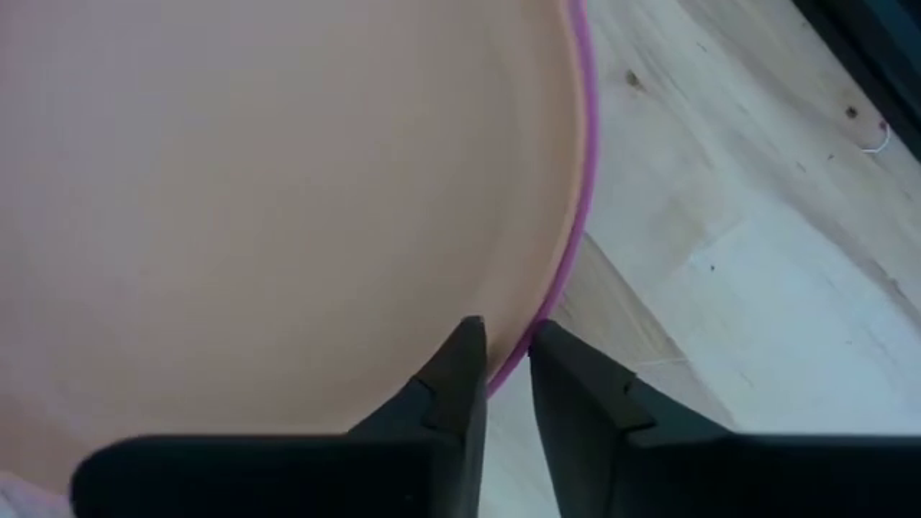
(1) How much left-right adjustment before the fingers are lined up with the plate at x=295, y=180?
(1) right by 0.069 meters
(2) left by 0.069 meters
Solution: 2
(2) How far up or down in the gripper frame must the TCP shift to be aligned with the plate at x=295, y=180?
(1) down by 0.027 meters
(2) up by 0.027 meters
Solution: 2
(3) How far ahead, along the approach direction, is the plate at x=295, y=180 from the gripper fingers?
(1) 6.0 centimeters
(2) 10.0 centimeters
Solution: 1
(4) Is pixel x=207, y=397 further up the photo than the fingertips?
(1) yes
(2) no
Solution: 2
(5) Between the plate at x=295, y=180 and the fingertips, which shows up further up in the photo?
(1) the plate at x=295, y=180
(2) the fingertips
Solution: 1
